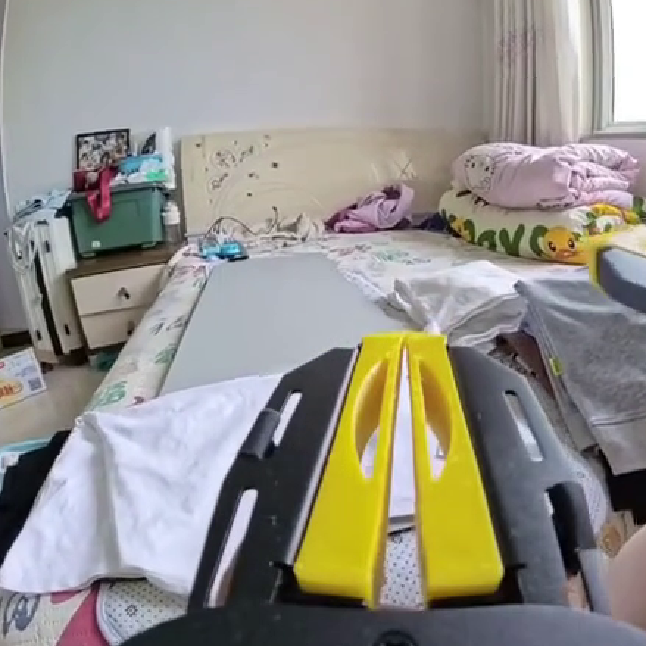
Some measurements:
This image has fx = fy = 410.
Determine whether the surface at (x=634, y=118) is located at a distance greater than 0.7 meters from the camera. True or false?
True.
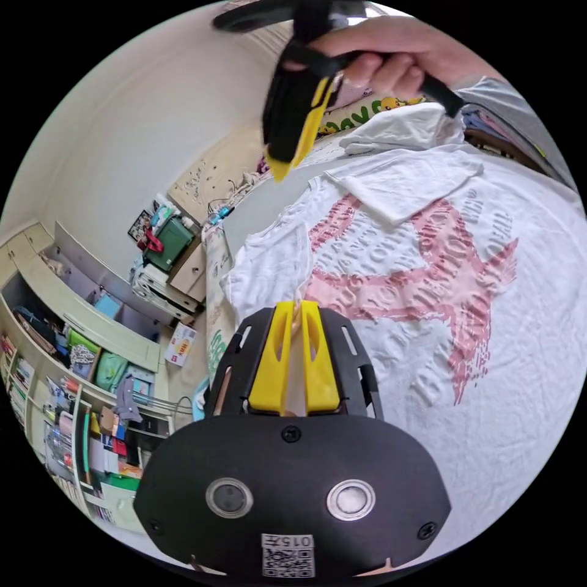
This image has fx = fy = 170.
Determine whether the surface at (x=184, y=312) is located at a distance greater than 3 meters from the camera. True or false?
False.
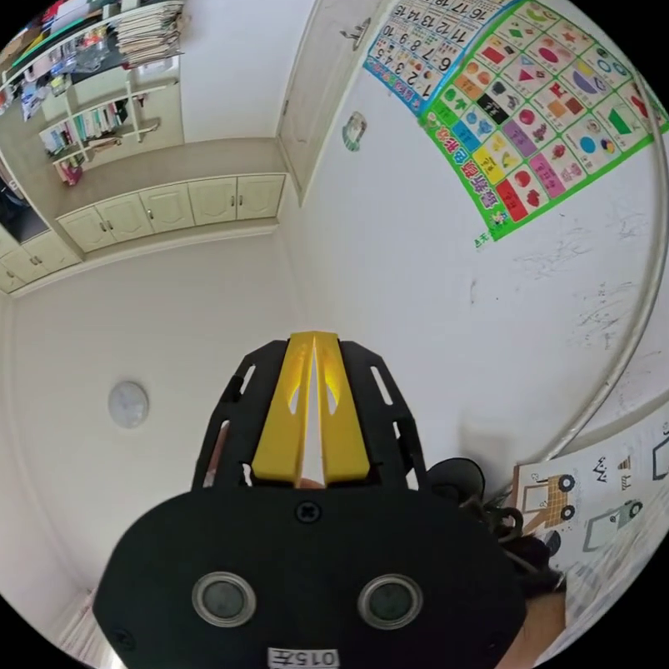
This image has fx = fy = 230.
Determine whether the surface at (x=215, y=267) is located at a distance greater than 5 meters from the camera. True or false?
False.
